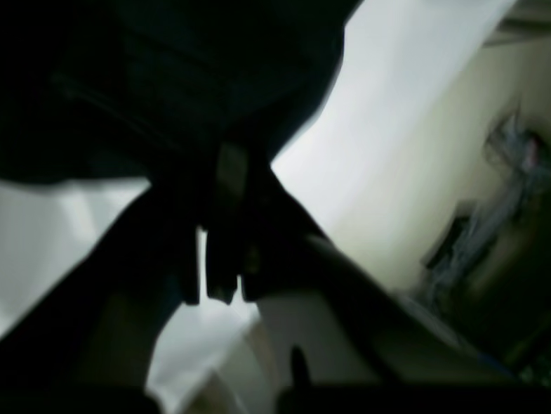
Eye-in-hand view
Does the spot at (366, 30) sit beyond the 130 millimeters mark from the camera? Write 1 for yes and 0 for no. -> 1
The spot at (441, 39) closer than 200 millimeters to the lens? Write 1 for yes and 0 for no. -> 0
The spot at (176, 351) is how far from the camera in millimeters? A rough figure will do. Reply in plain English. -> Around 344 millimeters.
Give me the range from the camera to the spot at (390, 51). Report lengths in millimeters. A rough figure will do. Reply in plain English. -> Its depth is about 267 millimeters.
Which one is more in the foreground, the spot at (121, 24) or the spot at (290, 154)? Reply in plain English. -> the spot at (121, 24)
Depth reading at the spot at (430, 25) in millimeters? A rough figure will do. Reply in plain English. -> I'd estimate 271 millimeters.
